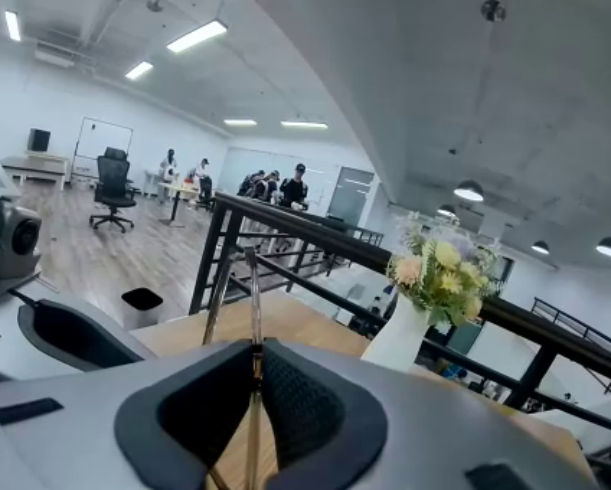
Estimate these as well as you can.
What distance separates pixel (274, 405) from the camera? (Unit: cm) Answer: Roughly 9.3 cm
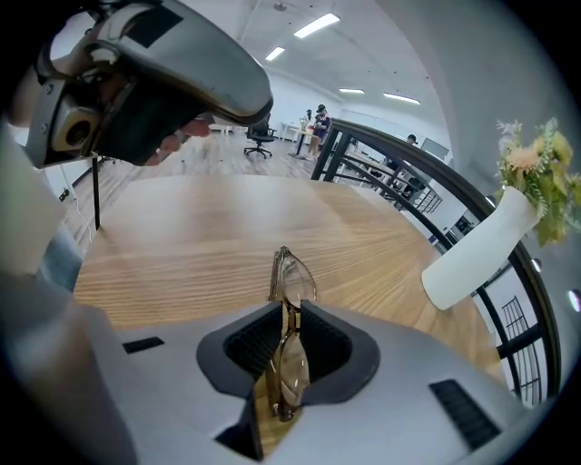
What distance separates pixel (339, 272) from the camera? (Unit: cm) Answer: Roughly 16.9 cm
